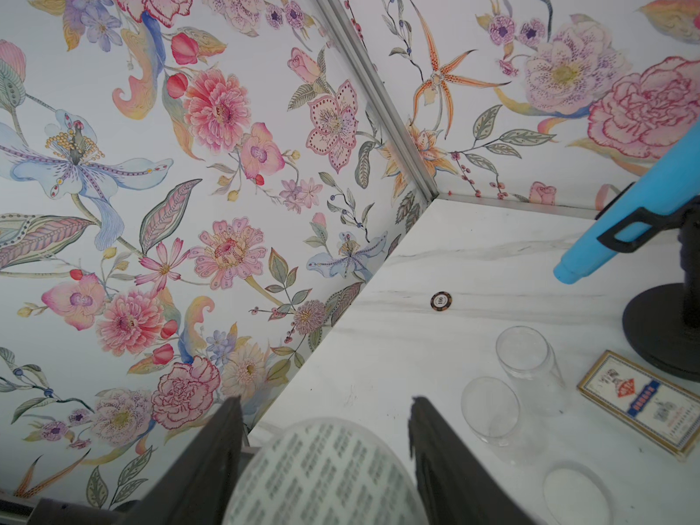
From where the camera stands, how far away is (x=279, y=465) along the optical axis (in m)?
0.085

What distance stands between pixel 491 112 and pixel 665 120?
218 mm

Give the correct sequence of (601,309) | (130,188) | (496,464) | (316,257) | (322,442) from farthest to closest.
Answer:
(316,257) > (130,188) > (601,309) > (496,464) > (322,442)

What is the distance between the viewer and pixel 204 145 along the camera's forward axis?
0.530m

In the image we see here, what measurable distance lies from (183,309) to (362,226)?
1.495 feet

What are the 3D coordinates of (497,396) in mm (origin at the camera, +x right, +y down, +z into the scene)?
(162, 138, 347)

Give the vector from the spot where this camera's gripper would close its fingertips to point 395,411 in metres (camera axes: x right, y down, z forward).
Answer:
(0.080, 0.185, 0.411)

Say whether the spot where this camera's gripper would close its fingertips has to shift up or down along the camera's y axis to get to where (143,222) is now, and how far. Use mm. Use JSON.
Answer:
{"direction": "up", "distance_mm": 115}

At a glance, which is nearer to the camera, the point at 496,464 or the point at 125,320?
the point at 496,464

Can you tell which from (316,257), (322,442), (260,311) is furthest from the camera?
(316,257)

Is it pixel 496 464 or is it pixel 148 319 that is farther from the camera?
pixel 148 319

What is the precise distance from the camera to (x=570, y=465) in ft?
1.185

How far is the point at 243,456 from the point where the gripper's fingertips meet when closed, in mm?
96

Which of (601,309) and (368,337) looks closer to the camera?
(601,309)

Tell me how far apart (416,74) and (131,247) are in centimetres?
62.3

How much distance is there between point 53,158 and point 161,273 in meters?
0.236

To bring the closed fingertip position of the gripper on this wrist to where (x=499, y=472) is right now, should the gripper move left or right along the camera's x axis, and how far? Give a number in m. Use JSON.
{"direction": "right", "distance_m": 0.191}

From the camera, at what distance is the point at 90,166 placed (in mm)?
447

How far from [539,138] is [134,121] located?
687 mm

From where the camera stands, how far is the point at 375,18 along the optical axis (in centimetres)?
54.2

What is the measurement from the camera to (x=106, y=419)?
0.555m

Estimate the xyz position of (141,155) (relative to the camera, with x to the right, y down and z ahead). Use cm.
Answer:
(-36.8, -17.5, 48.1)

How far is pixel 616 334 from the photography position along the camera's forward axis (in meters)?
0.409

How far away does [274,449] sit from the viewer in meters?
0.087

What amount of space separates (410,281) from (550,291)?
25.1cm

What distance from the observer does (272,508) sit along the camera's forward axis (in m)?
0.079

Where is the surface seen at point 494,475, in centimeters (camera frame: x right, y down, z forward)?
(17.7, 24.7, 39.2)
